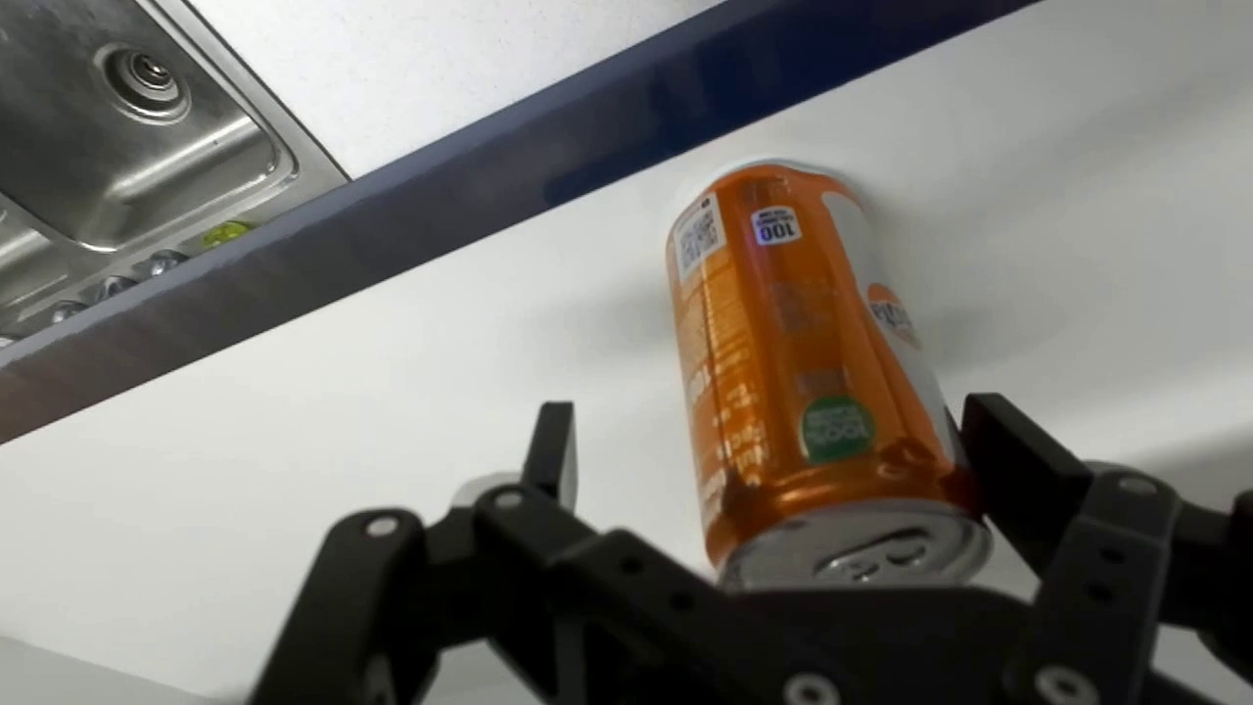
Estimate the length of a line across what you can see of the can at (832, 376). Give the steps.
Physical size ≈ 5.5 cm
Endpoints: (686, 397), (927, 364)
Size in pixels = √((927 - 686)² + (397 - 364)²) = 243 px
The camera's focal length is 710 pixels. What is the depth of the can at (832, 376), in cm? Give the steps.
Distance = focal length × physical size / size in pixels = 710 × 5.5 / 243 = 16.1 cm
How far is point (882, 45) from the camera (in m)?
0.181
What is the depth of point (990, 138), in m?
0.188
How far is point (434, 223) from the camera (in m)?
0.224
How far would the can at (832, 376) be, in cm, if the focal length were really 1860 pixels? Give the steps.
Distance = focal length × physical size / size in pixels = 1860 × 5.5 / 243 = 42.1 cm
